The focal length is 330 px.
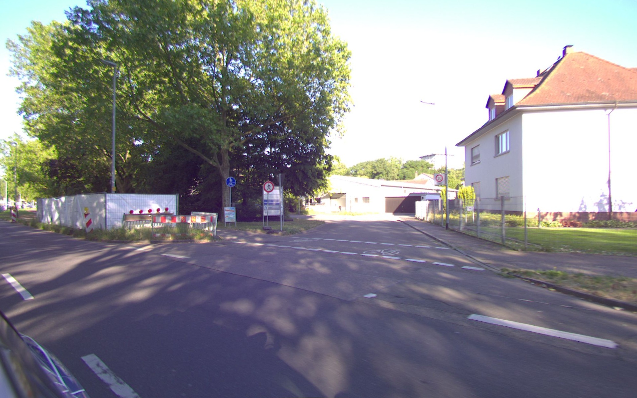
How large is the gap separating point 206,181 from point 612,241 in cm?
2465

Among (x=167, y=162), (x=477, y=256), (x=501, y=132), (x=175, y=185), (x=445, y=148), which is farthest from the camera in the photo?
(x=175, y=185)

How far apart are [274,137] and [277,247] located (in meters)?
14.6

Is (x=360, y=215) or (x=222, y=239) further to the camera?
(x=360, y=215)

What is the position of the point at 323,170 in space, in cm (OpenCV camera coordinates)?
(85, -214, 2655)

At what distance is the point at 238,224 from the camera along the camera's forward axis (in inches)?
908

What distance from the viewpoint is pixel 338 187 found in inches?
1744

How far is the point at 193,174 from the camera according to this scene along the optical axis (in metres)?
31.3

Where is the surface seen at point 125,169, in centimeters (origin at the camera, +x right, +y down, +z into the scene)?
(-2141, -315, 3773)

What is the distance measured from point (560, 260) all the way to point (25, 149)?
282ft

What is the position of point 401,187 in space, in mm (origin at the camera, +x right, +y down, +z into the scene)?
(12449, -1468, 46765)

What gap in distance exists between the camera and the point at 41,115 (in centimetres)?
3429

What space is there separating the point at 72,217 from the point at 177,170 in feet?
58.0

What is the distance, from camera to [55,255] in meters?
9.64

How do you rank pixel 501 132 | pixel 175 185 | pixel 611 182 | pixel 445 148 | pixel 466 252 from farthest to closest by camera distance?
1. pixel 175 185
2. pixel 501 132
3. pixel 611 182
4. pixel 445 148
5. pixel 466 252

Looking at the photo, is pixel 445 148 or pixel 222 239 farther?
pixel 445 148

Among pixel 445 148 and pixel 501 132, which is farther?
pixel 501 132

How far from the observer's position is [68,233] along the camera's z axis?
58.4 feet

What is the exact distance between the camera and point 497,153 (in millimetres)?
24324

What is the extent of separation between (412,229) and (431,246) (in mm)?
8179

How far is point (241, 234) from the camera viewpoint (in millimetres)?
15848

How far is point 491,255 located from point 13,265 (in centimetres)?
1190

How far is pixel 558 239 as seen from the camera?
427 inches
